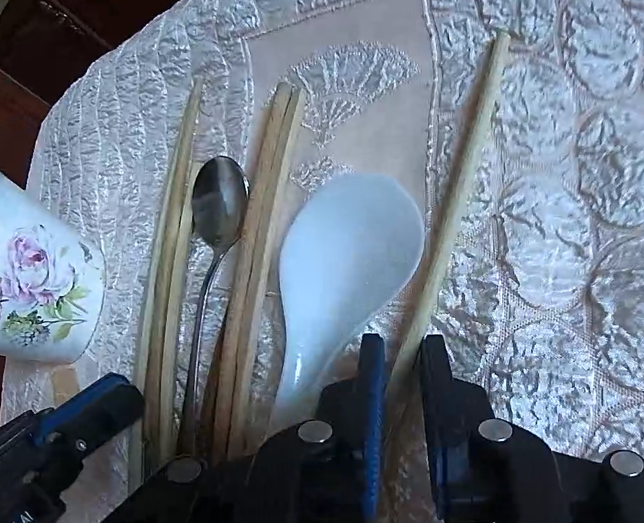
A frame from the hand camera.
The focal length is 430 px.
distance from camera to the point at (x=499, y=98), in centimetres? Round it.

13 centimetres, roughly.

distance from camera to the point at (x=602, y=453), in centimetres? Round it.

8 centimetres, roughly.

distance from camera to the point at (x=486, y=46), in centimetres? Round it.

14 centimetres, roughly.

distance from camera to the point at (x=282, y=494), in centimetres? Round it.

7 centimetres, roughly.

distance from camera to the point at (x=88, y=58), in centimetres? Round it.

85 centimetres, roughly.

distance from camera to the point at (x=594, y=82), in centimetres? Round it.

11 centimetres, roughly.

